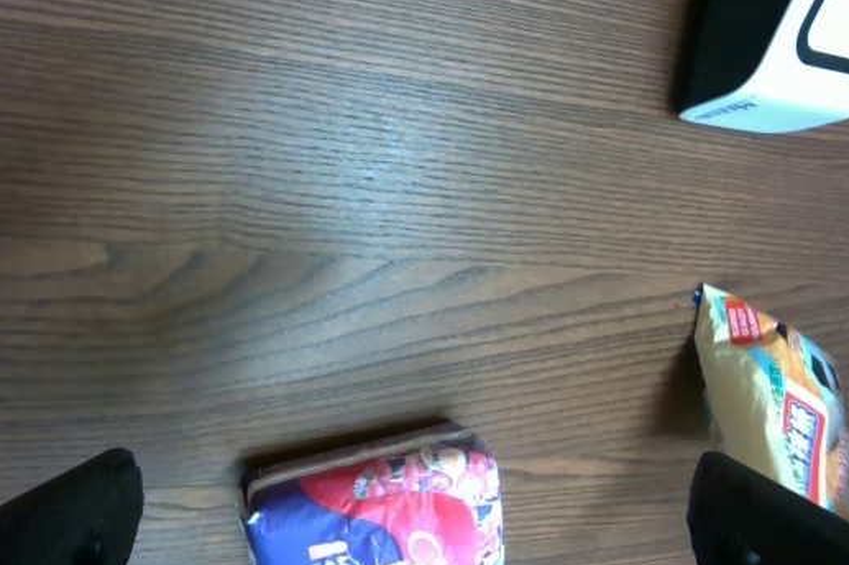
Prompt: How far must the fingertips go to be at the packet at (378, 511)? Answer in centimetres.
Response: Approximately 16.1 cm.

